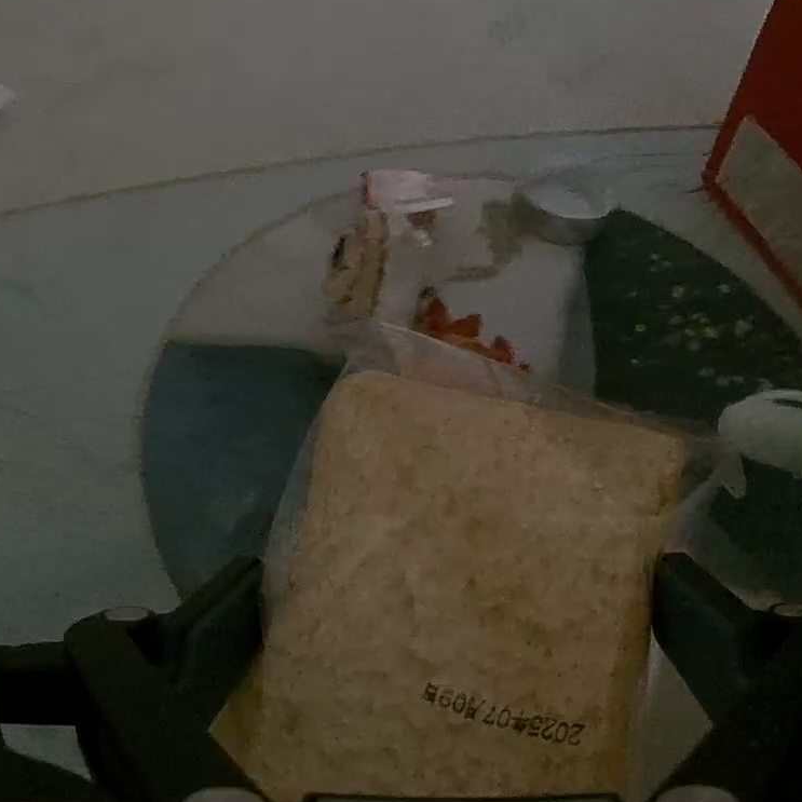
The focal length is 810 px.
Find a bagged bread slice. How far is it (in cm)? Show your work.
Pixel: (460, 605)
Edge pixels: (281, 581), (644, 655)
Span in pixels = √((644 - 281)² + (655 - 581)²) = 370 px
Physical span ≈ 6.6 cm
Depth = focal length · physical span / span in pixels = 810 · 6.6 / 370 = 14.4 cm
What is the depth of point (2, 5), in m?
0.367
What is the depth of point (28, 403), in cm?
22.5
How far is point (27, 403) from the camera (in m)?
0.225
